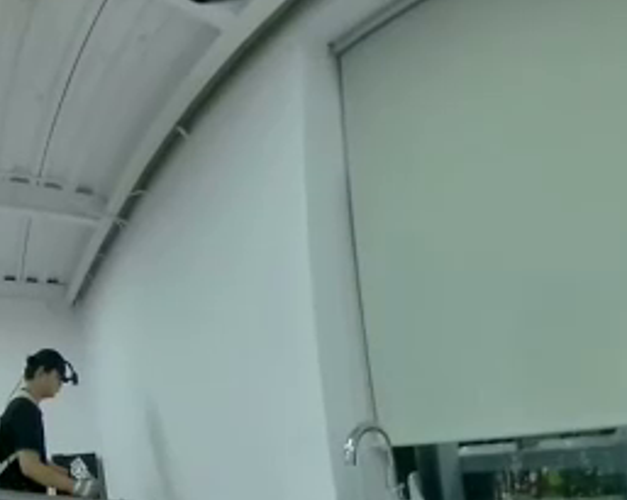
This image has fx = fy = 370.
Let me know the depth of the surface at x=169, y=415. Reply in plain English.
Roughly 1.71 meters from the viewpoint.
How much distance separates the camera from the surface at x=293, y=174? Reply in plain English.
Somewhere near 1.30 meters.
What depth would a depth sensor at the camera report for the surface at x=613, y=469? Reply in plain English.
Roughly 0.83 meters from the viewpoint.
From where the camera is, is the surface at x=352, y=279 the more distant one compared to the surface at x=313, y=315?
Yes
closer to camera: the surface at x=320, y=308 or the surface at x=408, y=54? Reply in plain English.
It's the surface at x=320, y=308.
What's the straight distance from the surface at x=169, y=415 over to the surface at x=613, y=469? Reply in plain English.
Somewhere around 1.99 meters.
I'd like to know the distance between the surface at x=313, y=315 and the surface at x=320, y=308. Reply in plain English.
They're about 0.04 meters apart.
